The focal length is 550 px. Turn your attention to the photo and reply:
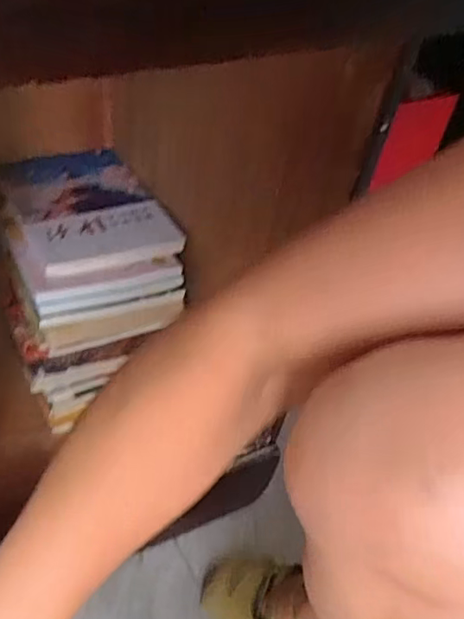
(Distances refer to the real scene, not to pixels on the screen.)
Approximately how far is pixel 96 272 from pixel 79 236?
0.056 meters

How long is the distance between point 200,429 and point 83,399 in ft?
1.228

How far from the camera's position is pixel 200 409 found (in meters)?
0.259

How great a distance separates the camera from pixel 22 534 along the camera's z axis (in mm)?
245

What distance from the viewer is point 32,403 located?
23.48 inches

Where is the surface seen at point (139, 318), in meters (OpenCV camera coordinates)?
(-0.110, 0.013, 0.634)

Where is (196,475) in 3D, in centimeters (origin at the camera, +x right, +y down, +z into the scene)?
(-1.9, 8.5, 26.9)

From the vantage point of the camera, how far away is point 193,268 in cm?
66.0

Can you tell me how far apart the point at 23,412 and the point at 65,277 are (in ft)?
0.521

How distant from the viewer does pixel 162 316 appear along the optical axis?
64.8 centimetres

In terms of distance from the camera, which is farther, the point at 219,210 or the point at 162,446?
the point at 219,210

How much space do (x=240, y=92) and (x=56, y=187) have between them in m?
0.304

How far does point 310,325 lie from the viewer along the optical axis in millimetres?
238

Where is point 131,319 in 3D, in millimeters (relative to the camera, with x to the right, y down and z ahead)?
(-118, 14, 631)

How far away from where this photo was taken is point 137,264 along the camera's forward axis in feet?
2.081

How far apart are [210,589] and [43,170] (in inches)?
21.91

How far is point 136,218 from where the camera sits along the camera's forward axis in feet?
2.210

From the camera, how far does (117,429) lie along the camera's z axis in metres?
0.254
